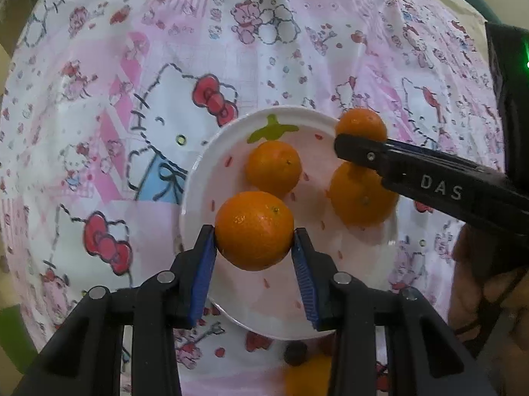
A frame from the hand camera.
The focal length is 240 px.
1. With pixel rows counted downward from the top edge, which has the smaller row number, the orange at 254,224 or the dark small fruit at 295,355?
1) the dark small fruit
2) the orange
2
2. Which of the dark small fruit at 295,355 or the orange at 254,224 would a ball rolled straight from the camera at constant speed hit first, if aimed at each in turn?
1) the orange
2) the dark small fruit
1
3. If this photo were turned upside down, which would then appear higher in it: the orange at 254,224 or the dark small fruit at 295,355?
1) the dark small fruit
2) the orange
1
